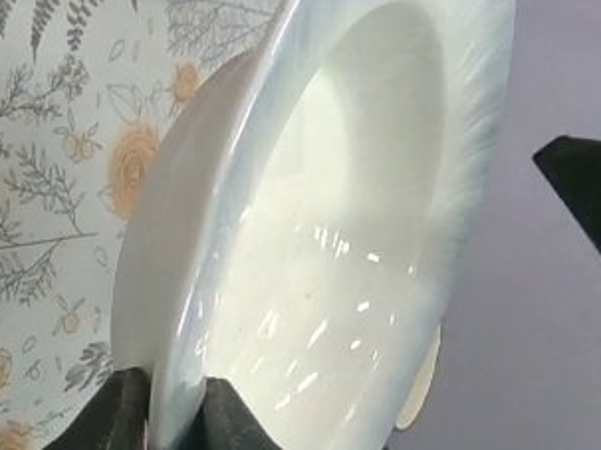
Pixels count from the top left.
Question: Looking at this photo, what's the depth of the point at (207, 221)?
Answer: Approx. 121 millimeters.

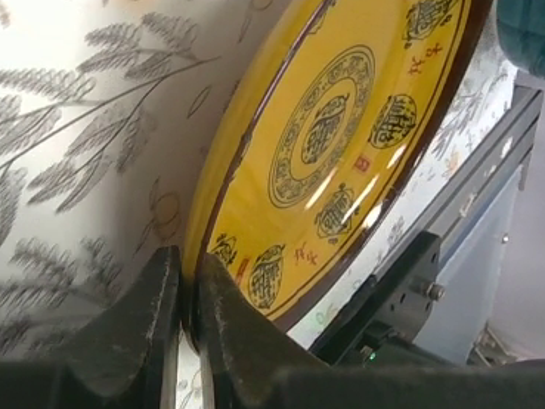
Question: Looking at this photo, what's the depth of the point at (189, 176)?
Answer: Approx. 157 millimeters.

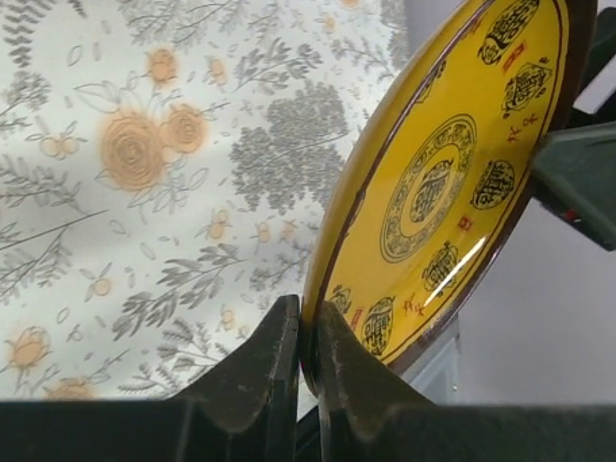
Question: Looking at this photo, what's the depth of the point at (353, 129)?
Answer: Approx. 485 millimeters.

